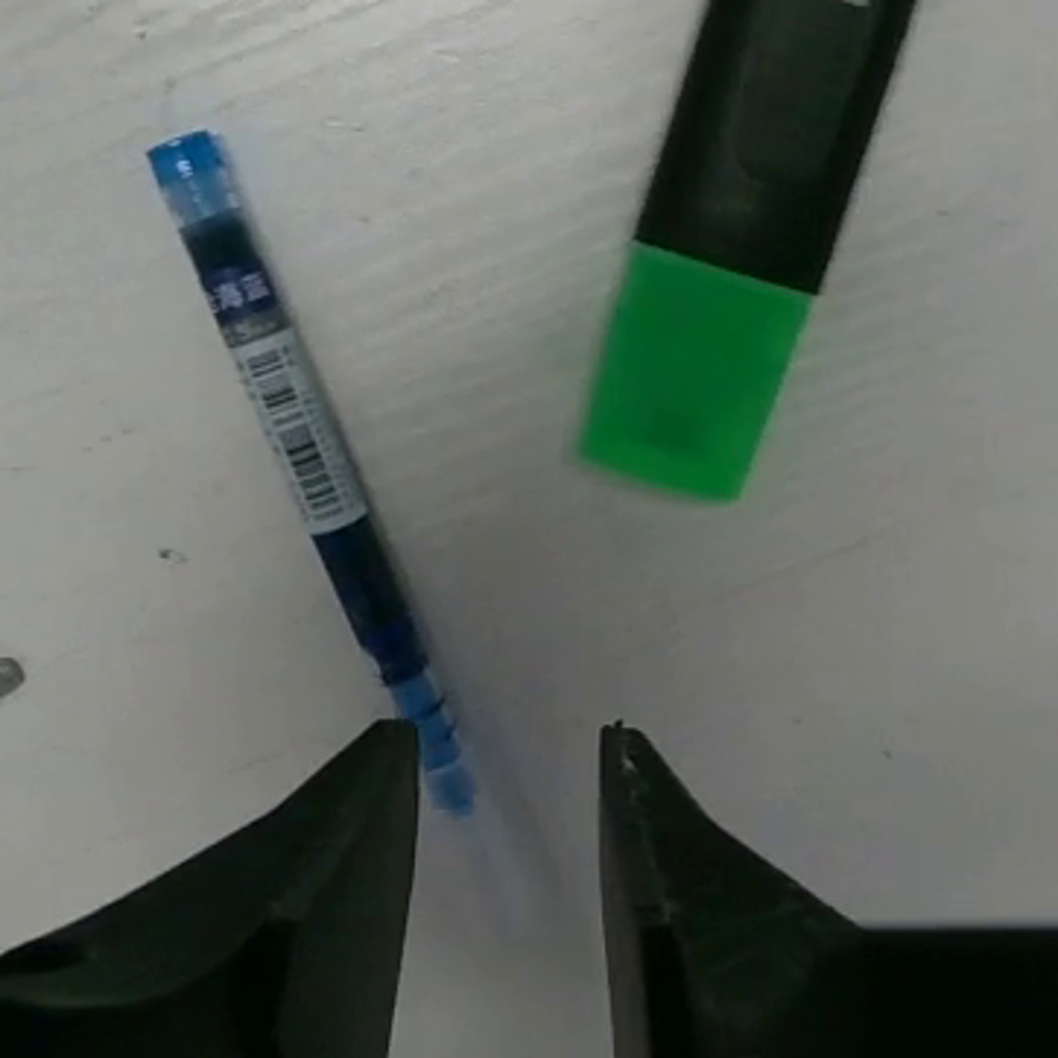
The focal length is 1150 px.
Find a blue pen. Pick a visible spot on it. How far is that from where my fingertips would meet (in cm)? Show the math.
Where the fingertips would meet: at (503, 751), depth ≈ 14.9 cm
Blue pen: at (194, 173), depth ≈ 15.6 cm
Ahead = object depth - fingertip depth = 15.6 - 14.9 = 0.7 cm
Right of the fingertips ≈ -4.3 cm
Down from the fingertips ≈ -7.8 cm
Distance = sqrt(ahead^2 + right^2 + down^2) = sqrt(0.7^2 + (-4.3)^2 + (-7.8)^2) = 8.9 cm
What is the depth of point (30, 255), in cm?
16.5
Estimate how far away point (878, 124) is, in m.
0.161
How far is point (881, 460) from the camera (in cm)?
18.2
